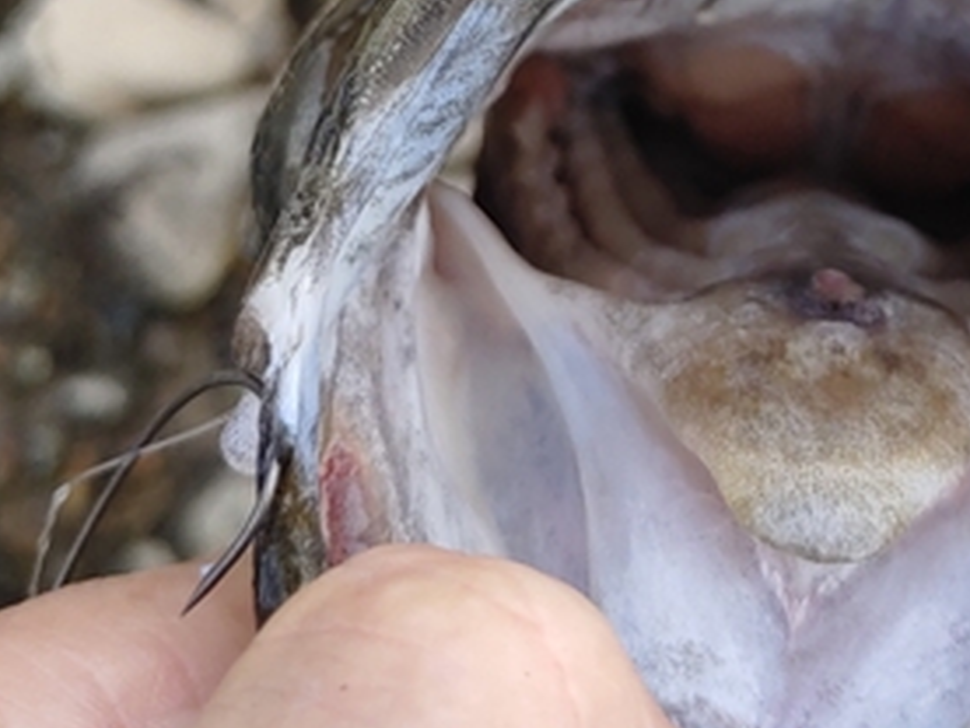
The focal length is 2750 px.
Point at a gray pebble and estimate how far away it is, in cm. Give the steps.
Pixel: (120, 43)
Endpoints: (19, 33), (250, 54)
Apparent size = sqrt((250 - 19)**2 + (54 - 33)**2) = 232 px
Physical size ~ 4.0 cm
Distance = focal length * physical size / apparent size = 2750 * 4.0 / 232 = 47.4 cm
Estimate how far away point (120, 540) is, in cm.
44.4
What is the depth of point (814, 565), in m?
0.306
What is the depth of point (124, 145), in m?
0.462
